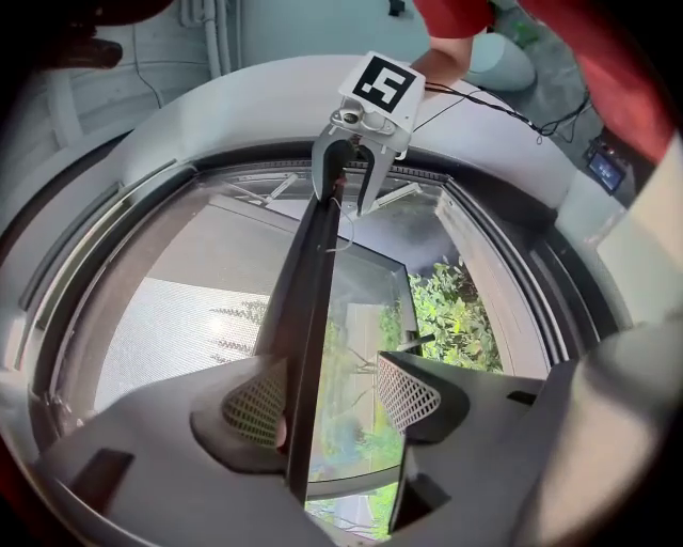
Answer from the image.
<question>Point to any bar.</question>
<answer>(311, 290)</answer>
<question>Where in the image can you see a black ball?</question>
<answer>black ball not found</answer>
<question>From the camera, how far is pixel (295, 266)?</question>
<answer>approximately 0.123 m</answer>
